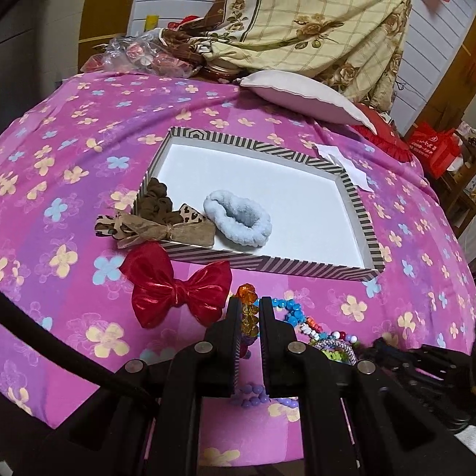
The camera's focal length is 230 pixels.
The overall length of the pale blue fluffy scrunchie at (x=237, y=215) works out to 3.3 in.
A string stretched from the pillow at (x=305, y=95) to the pale blue fluffy scrunchie at (x=237, y=215) would measure 17.6 in.
The z-distance from the camera to the shiny red bow at (x=174, y=288) is 8.0 in.
The striped box is at a depth of 9.6 in.
The pale blue fluffy scrunchie at (x=237, y=215) is approximately 2.1 in in width.
Of the pair the pillow and the brown scrunchie at (x=155, y=204), the one farther out is the pillow.
The Euclidean distance from the brown scrunchie at (x=155, y=204) to the striped box at (x=269, y=263) measures 5.6 in.
Straight-line distance, the leopard bow at (x=152, y=228) to the shiny red bow at (x=174, y=288): 2.4 in.
